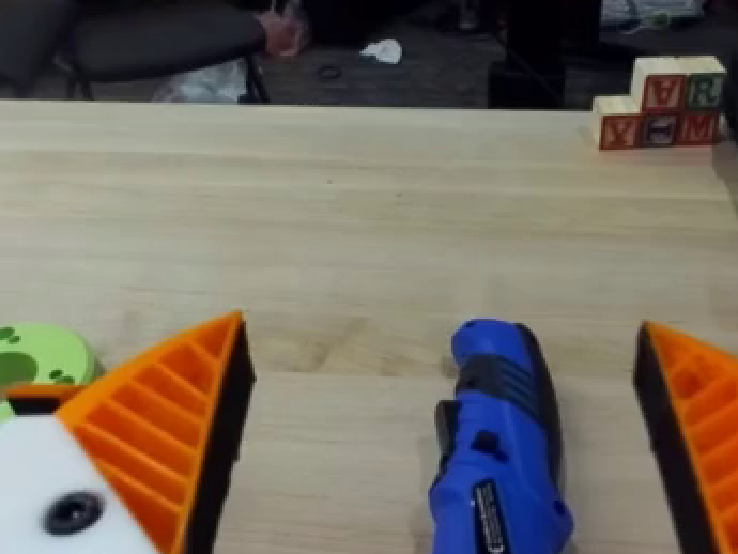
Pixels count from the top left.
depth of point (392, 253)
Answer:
~48.6 cm
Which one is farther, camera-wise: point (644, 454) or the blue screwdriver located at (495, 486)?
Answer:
point (644, 454)
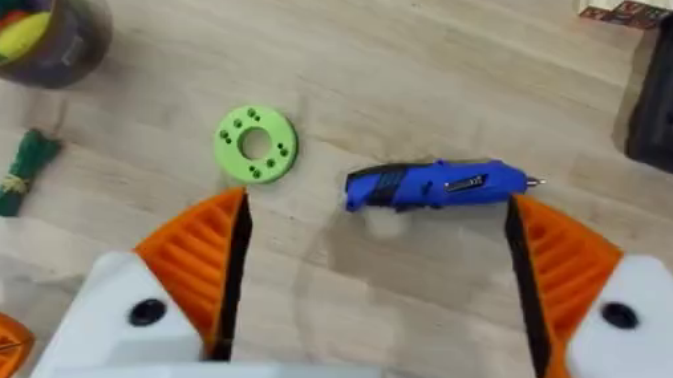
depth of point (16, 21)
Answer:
~50.9 cm
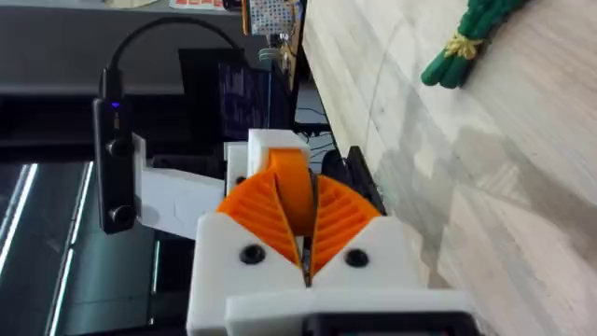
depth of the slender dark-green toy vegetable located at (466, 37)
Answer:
~24.2 cm
